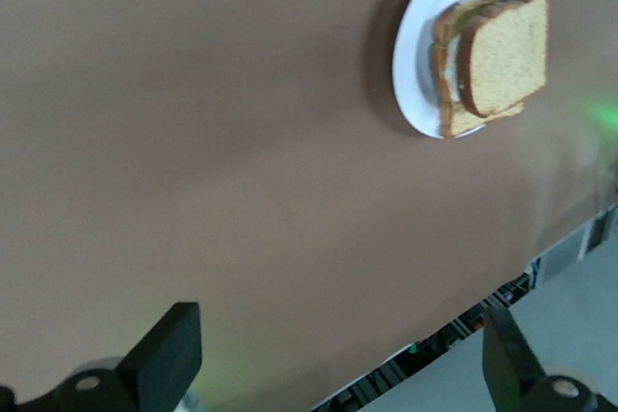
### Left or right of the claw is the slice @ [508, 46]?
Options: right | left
right

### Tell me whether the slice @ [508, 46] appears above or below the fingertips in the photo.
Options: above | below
above

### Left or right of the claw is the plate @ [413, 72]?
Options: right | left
right

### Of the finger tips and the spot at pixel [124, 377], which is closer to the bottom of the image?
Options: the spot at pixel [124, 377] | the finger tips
the spot at pixel [124, 377]

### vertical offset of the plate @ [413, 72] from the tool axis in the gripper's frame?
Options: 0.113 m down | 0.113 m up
0.113 m up

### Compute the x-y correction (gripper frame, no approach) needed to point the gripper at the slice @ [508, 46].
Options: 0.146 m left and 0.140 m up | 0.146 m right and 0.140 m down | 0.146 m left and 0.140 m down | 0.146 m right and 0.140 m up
0.146 m right and 0.140 m up

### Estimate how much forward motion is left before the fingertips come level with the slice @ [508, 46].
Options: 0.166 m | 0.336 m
0.336 m

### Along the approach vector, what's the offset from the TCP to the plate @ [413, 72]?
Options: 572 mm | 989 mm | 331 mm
331 mm

